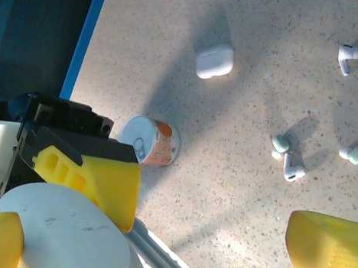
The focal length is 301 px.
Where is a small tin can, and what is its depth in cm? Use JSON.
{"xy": [149, 141], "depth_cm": 42.7}
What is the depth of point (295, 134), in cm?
34.7
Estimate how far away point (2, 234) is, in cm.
8.2
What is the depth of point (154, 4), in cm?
56.9
